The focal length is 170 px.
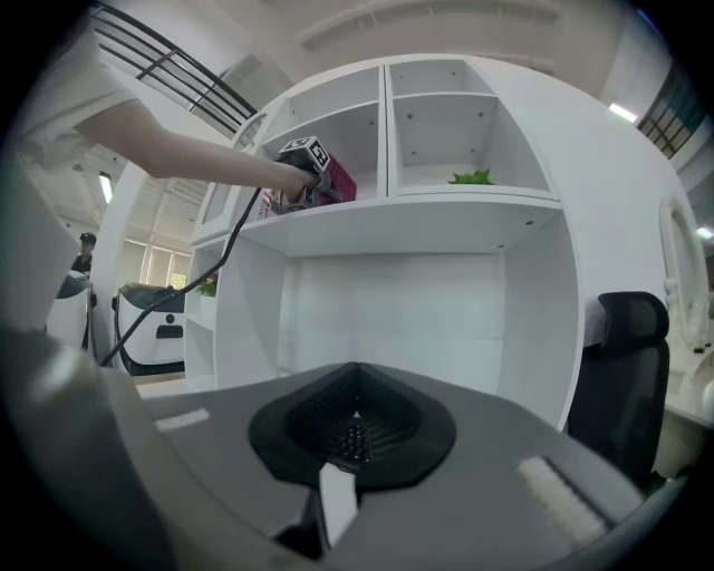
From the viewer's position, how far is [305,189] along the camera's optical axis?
31.4cm

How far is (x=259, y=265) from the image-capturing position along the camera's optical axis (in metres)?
0.46

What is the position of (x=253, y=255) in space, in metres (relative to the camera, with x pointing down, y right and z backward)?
(-0.078, -0.306, -0.440)

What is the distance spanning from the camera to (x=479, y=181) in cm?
26.2

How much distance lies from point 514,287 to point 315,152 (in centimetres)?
53.5

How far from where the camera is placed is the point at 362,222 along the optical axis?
30.4cm

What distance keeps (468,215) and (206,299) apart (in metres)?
0.74

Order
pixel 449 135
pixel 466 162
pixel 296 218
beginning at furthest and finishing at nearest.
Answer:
pixel 466 162
pixel 449 135
pixel 296 218

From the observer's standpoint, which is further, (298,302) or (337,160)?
(298,302)

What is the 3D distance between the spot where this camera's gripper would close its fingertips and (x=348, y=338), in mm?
425

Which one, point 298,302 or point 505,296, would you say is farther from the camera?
point 298,302

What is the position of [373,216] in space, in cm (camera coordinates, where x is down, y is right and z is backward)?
(-11.5, 2.5, -28.2)

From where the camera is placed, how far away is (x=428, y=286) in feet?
1.45

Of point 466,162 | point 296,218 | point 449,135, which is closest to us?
point 296,218

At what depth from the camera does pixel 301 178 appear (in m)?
0.30

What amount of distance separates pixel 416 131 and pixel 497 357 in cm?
64.7

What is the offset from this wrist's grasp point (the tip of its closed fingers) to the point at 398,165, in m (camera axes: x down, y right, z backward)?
(-0.273, 0.082, -0.168)

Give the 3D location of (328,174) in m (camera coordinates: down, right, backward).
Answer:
(-0.238, -0.067, -0.330)

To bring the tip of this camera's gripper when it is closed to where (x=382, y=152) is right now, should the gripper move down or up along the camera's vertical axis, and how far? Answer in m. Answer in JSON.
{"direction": "up", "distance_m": 0.287}

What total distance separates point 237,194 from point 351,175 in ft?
1.29

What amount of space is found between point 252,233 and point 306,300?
296 millimetres

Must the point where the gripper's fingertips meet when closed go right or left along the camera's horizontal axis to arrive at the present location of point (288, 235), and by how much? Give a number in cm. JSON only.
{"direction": "left", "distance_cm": 16.7}

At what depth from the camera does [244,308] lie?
414 millimetres

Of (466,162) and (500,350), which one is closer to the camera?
(500,350)

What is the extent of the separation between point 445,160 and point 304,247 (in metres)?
0.53

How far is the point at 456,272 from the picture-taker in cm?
41.7

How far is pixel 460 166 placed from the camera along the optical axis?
43.1 cm
